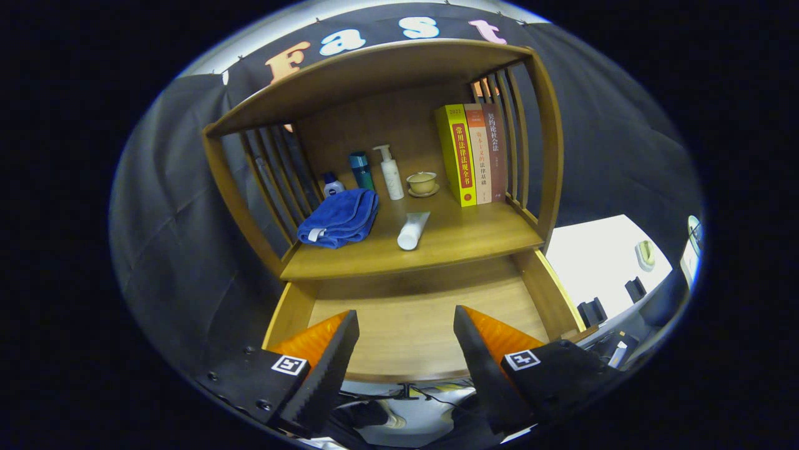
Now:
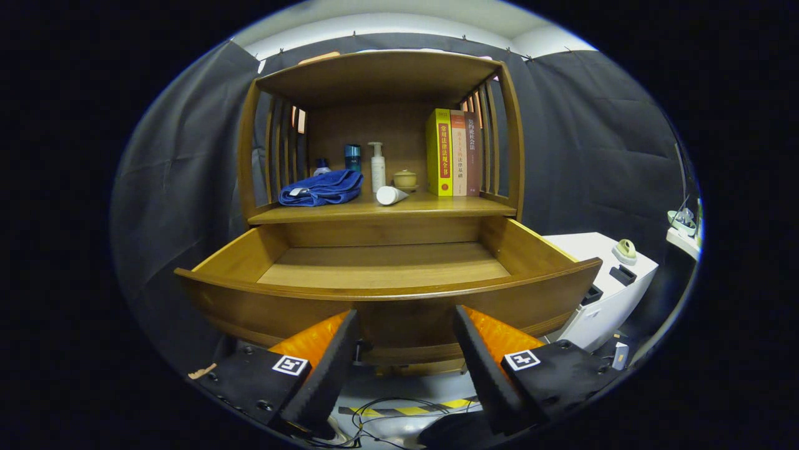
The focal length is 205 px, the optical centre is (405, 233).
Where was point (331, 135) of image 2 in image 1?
[329, 141]
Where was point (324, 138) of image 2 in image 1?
[322, 146]
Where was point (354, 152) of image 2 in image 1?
[361, 163]
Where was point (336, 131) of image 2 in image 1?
[333, 136]
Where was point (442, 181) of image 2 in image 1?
[464, 191]
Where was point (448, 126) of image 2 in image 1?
[464, 126]
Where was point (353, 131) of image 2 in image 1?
[352, 133]
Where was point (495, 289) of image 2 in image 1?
hidden
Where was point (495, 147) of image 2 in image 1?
[525, 157]
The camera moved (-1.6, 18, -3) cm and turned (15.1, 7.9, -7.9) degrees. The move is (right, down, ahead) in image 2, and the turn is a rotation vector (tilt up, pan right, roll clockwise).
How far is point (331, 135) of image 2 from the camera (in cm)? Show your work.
Same point in image 1: (329, 141)
Lens distortion: too large to triangulate
Depth by eye ≈ 58.0 cm
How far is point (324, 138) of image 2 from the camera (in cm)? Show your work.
Same point in image 1: (322, 146)
Lens distortion: too large to triangulate
Depth by eye ≈ 58.1 cm
